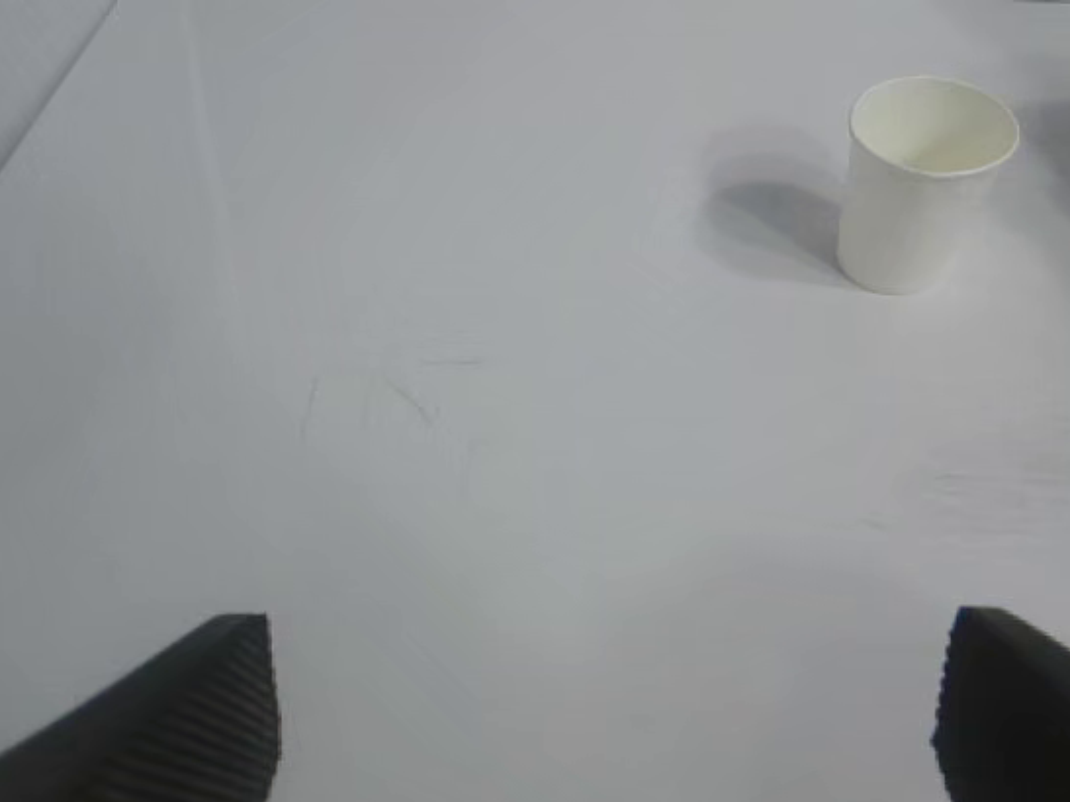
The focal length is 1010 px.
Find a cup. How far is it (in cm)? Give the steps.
Location: (930, 137)
Endpoints: (852, 147), (973, 218)
Size in the image = √((973 − 852)² + (218 − 147)²) = 140 px
True size ≈ 6.7 cm
Distance = focal length × true size / size in the image = 1010 × 6.7 / 140 = 48.3 cm
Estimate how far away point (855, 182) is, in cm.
46.8
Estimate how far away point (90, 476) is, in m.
0.432
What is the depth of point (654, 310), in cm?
49.8
